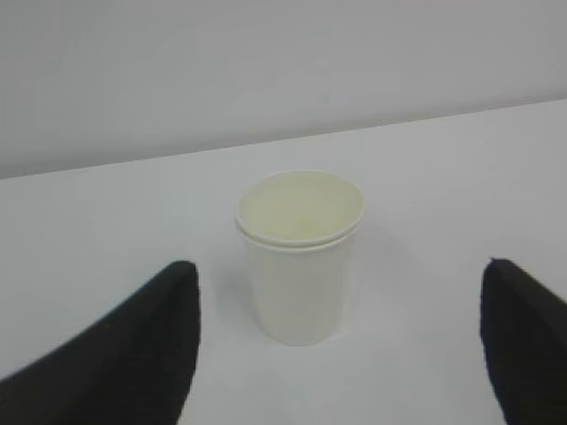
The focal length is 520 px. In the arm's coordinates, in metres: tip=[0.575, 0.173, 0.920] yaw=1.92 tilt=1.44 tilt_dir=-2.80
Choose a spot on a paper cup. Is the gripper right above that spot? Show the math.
Paper cup: at (301, 256)
Going straight down, the gripper lands: below the picture
Offset right in the picture ≈ -0.013 m
Offset up in the picture ≈ 0.121 m
Picture right, in the arm's axes = (cos(yaw), sin(yaw)) = (cos(1.92), sin(1.92)) = (-0.342, 0.940)
Picture up, in the arm's axes = (-sin(yaw), cos(yaw)) = (-0.940, -0.342)
Move = offset right × picture right + offset up × picture up = -0.013 × (-0.342, 0.940) + 0.121 × (-0.940, -0.342) = (-0.109, -0.054) m
Target = tip + move = (0.575, 0.173) + (-0.109, -0.054) = (0.466, 0.119) m
Distance to move = √((-0.109)² + (-0.054)²) = 0.122 m
Lined up (within 0.02 m)? 0.122 ≥ 0.02, so no
